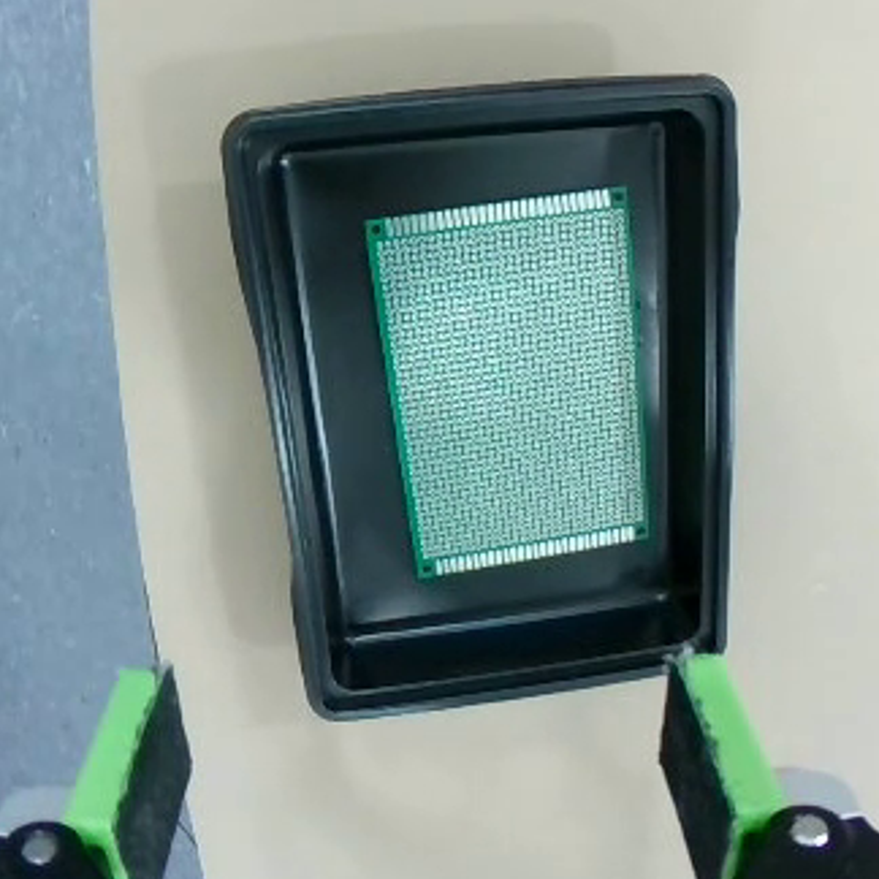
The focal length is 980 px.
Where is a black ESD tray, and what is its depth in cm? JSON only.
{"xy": [389, 641], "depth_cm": 31.9}
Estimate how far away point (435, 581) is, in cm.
31.9
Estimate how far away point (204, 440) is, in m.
0.30
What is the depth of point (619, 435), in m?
0.31
